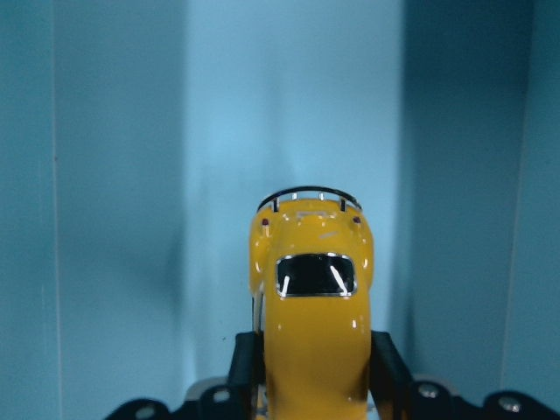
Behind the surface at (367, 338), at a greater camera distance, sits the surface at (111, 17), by 4.4 centimetres.
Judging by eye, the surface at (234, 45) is 18.5 centimetres from the camera.
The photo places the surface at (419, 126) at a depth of 19.4 centimetres.
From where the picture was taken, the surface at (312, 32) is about 18.7 centimetres away.
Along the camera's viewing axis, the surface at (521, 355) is 20.0 centimetres out.
